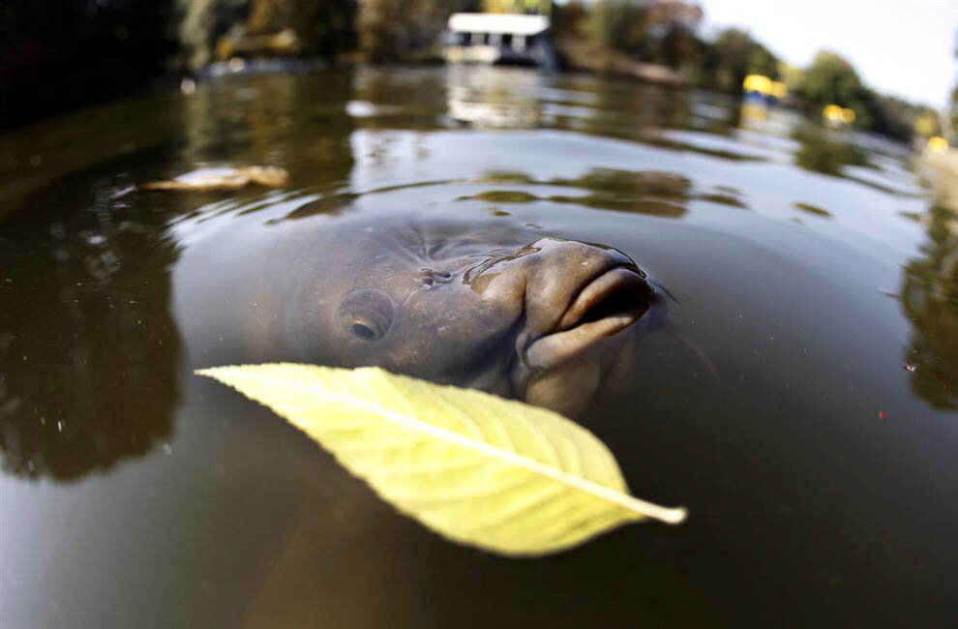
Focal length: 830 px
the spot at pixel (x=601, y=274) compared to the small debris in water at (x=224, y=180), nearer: spot at pixel (x=601, y=274)
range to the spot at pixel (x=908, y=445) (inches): 12.9
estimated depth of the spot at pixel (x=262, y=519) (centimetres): 29.6
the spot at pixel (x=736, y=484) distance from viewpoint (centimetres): 30.6
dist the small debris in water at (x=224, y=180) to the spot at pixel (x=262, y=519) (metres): 0.366
